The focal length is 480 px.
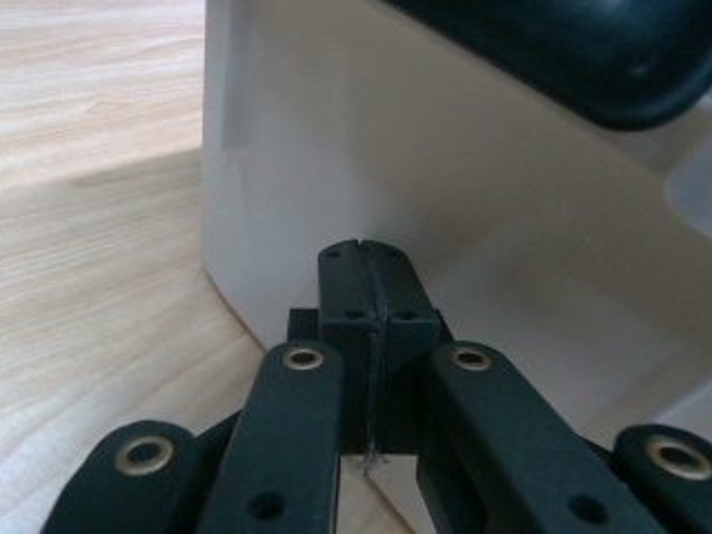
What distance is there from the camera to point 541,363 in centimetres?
8.5

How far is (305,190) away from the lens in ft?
0.391

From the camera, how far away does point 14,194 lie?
186 mm

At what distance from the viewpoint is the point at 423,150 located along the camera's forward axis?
0.288 feet

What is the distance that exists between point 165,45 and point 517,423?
1.106ft

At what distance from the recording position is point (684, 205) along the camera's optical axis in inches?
2.51

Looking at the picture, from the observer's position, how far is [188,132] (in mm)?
250

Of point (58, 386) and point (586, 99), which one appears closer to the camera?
point (586, 99)

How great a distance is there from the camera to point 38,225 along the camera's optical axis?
0.583ft

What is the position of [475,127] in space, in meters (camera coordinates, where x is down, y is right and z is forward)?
(-0.022, 0.019, 0.080)

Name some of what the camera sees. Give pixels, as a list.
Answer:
- black latch [610,43]

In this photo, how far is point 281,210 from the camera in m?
0.134

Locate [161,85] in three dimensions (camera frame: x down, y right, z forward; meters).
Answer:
(-0.107, -0.115, 0.276)

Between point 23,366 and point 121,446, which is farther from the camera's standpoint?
point 23,366

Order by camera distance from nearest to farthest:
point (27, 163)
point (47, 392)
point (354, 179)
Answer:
point (354, 179)
point (47, 392)
point (27, 163)

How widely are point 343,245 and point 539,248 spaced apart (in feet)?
0.137

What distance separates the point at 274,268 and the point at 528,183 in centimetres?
9.0
